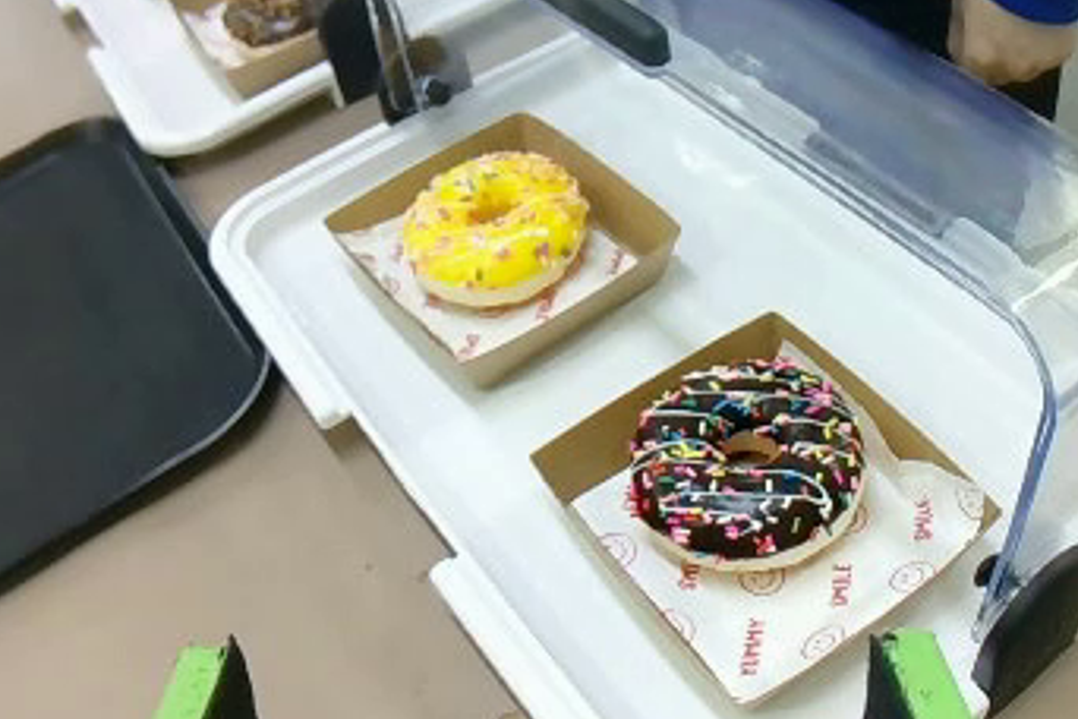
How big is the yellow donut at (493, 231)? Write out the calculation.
Physical size ≈ 9.0 cm
Edges: (413, 271), (577, 189)
Size in pixels = √((577 − 413)² + (271 − 189)²) = 183 px
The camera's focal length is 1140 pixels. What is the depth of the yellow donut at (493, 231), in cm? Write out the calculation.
Depth = focal length × physical size / size in pixels = 1140 × 9.0 / 183 = 56.1 cm
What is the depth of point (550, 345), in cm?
53.6
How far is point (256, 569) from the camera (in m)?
0.474
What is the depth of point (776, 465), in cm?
43.8
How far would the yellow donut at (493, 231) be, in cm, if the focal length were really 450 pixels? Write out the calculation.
Depth = focal length × physical size / size in pixels = 450 × 9.0 / 183 = 22.1 cm
